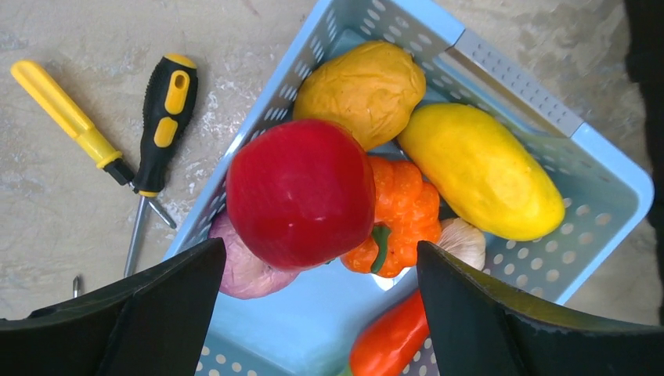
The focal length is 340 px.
How far apart are the fingertips and the light-blue basket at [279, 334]? I need it in centimeters. Return JSON. -> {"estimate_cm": 18}
Range to the glossy red toy fruit? I need it in centimeters. Return JSON. -> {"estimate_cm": 14}
Determine whether the gripper is lined up with the glossy red toy fruit to a tolerance of 1 centimeter. Return JSON. -> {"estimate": false}
